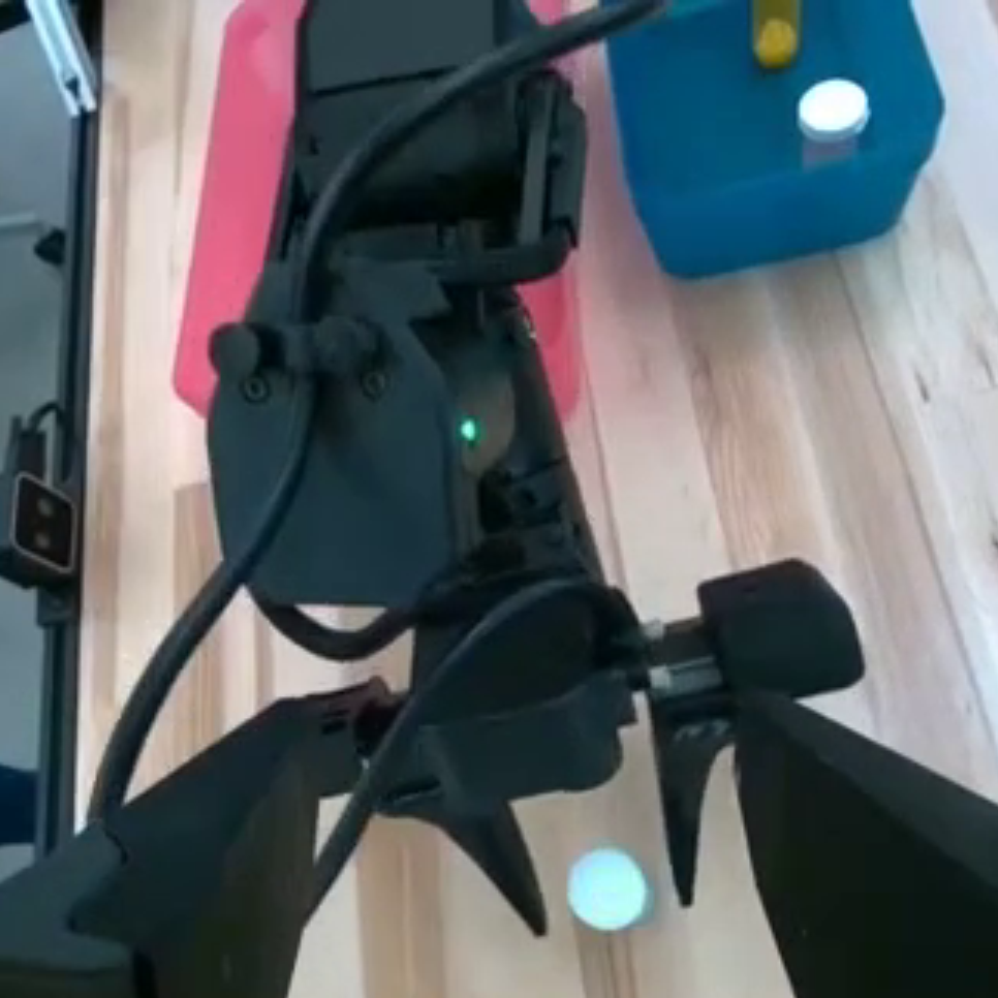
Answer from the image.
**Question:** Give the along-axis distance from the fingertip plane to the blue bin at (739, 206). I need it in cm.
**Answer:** 36.1

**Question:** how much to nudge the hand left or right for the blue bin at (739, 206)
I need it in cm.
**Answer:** right: 12.5

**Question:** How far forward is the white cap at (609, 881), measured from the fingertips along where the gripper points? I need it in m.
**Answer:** 0.186

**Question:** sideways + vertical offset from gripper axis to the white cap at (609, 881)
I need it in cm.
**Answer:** right: 5.3 / down: 16.4

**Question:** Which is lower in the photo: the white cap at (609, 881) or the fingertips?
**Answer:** the white cap at (609, 881)

